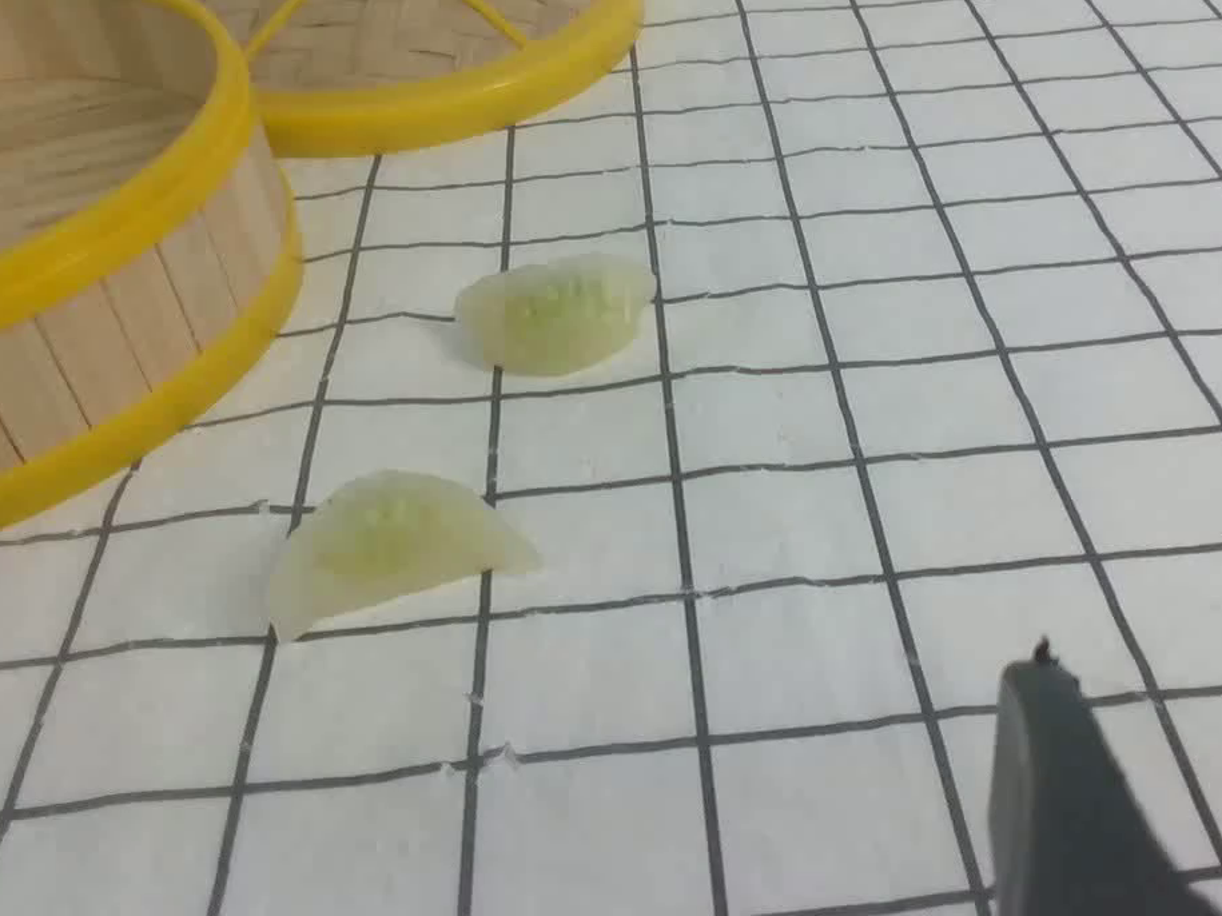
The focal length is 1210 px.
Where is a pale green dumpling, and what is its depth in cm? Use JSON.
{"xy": [405, 533], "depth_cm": 28.6}
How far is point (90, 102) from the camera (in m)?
0.409
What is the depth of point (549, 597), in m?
0.283
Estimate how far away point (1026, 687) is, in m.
0.104
